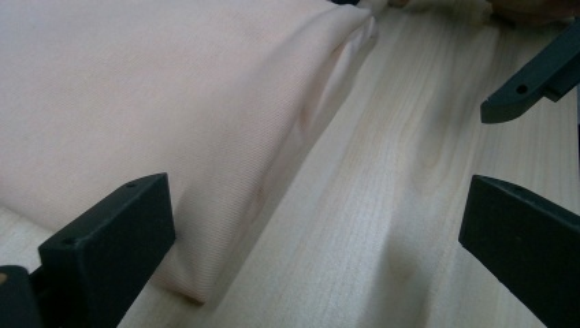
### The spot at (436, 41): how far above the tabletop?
It's 0 mm up.

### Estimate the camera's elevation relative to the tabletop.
It's 105 mm up.

